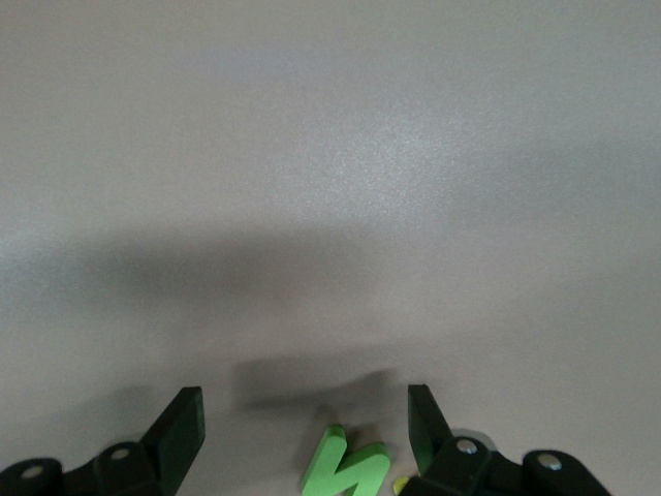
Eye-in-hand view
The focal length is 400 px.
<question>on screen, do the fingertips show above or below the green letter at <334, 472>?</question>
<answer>Above.</answer>
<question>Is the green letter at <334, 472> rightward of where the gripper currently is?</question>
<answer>Yes.</answer>
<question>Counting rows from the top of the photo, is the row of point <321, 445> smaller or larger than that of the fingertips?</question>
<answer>Larger.</answer>
